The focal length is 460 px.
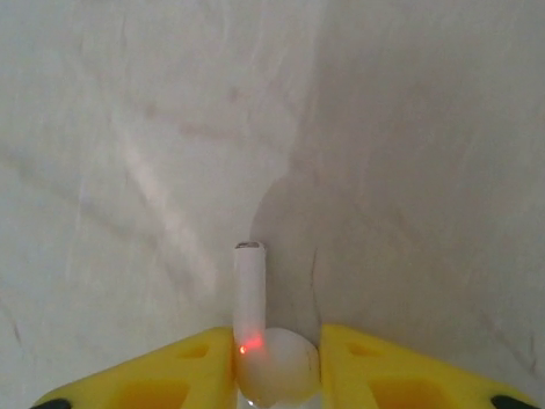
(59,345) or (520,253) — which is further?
(59,345)

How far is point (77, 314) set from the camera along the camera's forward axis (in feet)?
0.352

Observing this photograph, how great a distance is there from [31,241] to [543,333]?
109 mm

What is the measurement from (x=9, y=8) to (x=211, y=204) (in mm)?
61

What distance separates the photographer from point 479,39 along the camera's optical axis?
7.5cm

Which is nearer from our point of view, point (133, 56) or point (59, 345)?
point (133, 56)

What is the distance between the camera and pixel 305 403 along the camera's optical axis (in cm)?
9.3

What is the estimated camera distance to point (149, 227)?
9.8 centimetres

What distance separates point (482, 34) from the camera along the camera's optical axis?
7.5cm

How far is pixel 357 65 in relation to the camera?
0.081 m

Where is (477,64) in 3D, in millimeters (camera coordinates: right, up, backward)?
(35, 24, -76)

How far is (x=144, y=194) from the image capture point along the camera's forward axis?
0.316ft

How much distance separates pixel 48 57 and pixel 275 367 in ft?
0.260

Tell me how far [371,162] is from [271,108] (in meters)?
0.021

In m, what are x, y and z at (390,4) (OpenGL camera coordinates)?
(0.020, 0.035, -0.077)

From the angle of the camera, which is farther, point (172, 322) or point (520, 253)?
point (172, 322)

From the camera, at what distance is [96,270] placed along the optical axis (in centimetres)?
10.3

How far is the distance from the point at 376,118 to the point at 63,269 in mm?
77

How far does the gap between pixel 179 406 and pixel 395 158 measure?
0.181ft

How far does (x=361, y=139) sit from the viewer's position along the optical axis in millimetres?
83

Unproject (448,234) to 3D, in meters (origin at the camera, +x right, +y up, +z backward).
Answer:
(0.032, -0.005, -0.084)
